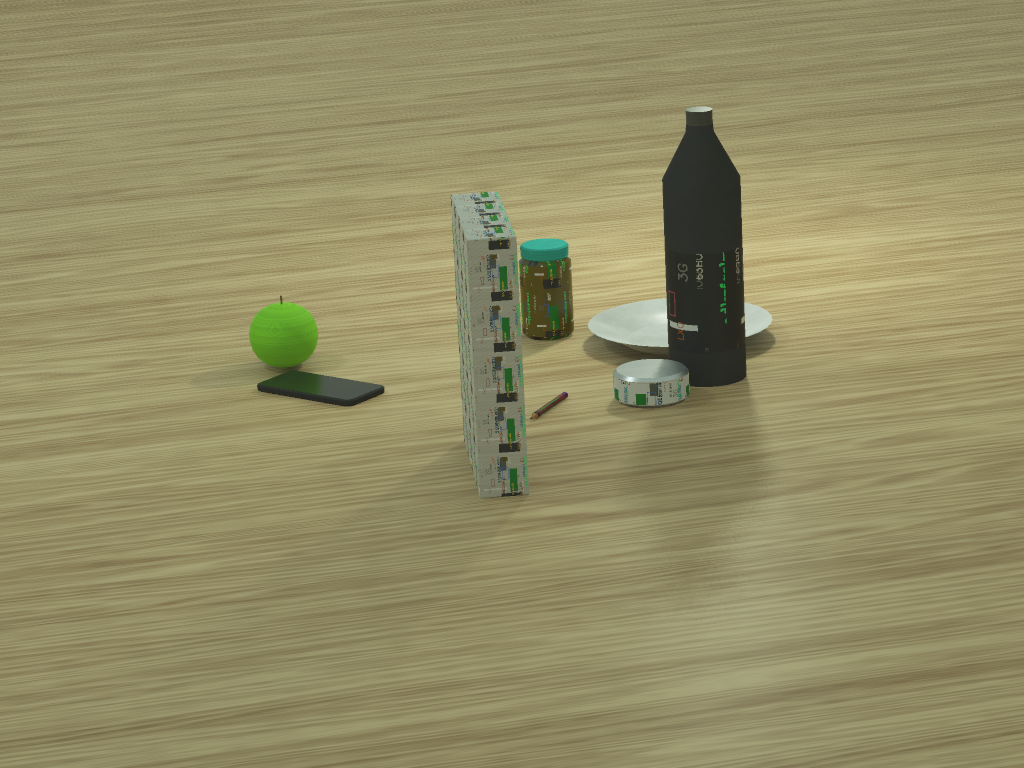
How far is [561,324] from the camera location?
13.685ft

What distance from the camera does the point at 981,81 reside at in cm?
550.3

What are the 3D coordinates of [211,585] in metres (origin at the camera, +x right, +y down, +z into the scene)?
(-0.291, 0.195, 3.394)

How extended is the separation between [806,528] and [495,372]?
36.1cm

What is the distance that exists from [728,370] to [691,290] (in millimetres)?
104

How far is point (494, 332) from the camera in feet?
11.692

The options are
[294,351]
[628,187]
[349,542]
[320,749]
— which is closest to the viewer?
[320,749]

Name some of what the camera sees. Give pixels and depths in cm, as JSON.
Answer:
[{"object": "can", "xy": [651, 383], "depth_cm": 387.8}, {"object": "box", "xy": [490, 344], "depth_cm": 356.7}]

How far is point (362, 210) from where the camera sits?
4867 millimetres

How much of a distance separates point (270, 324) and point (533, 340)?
323 millimetres

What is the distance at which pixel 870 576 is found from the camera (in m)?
3.327

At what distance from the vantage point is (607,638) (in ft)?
10.503

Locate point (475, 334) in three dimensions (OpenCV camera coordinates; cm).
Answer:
(-3.7, -5.0, 356.2)

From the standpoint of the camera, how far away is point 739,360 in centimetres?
396.9

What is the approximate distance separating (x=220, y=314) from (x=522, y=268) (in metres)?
0.431

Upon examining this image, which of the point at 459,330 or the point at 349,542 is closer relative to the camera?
the point at 349,542

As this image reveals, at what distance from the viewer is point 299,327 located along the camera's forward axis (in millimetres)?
4086

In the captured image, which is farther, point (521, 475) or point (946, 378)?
point (946, 378)
